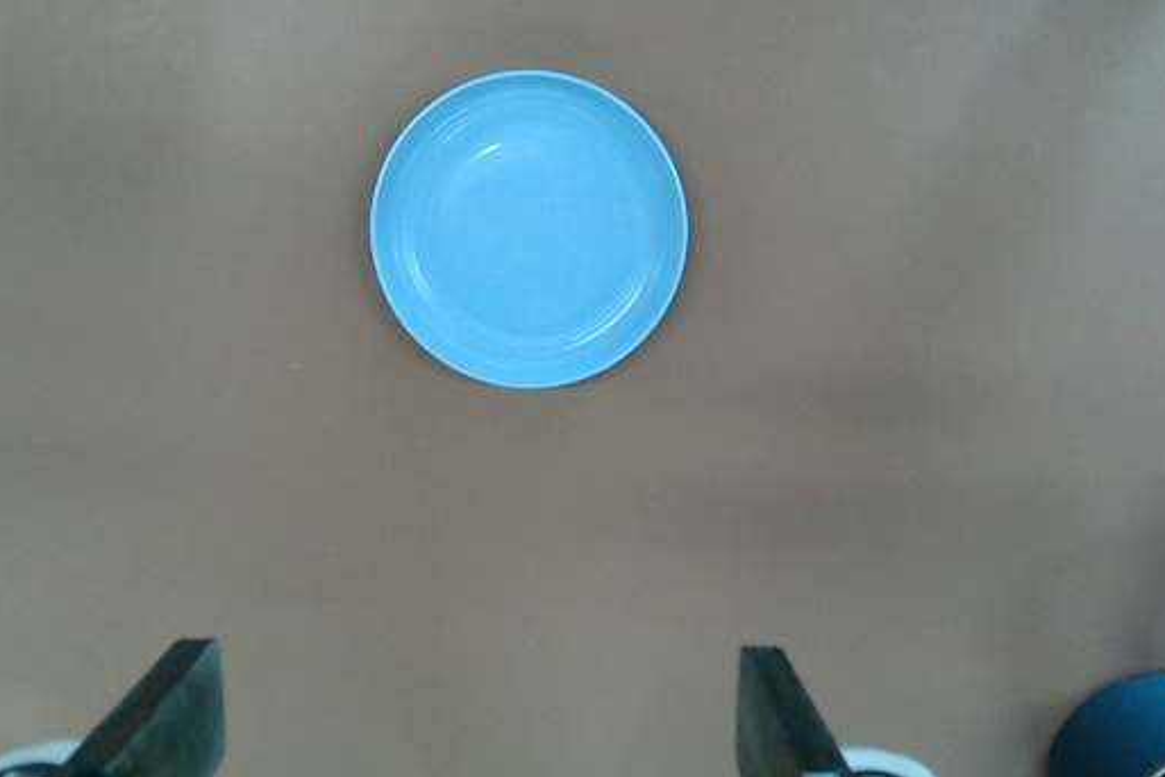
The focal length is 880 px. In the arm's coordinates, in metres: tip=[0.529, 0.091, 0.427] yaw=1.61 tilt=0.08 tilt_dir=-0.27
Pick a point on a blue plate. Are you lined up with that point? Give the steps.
Blue plate: at (530, 232)
Where the gripper would land: (538, 313)
Offset right in the image ≈ -0.005 m
Offset up in the image ≈ 0.053 m
Image right, in the arm's axes = (cos(yaw), sin(yaw)) = (cos(1.61), sin(1.61)) = (-0.039, 0.999)
Image up, in the arm's axes = (-sin(yaw), cos(yaw)) = (-0.999, -0.039)
Move = offset right · image right + offset up · image up = -0.005 · (-0.039, 0.999) + 0.053 · (-0.999, -0.039) = (-0.053, -0.007) m
Target = tip + move = (0.529, 0.091) + (-0.053, -0.007) = (0.476, 0.084) m
Distance to move = √((-0.053)² + (-0.007)²) = 0.053 m
Lined up (within 0.02 m)? 0.053 ≥ 0.02, so no
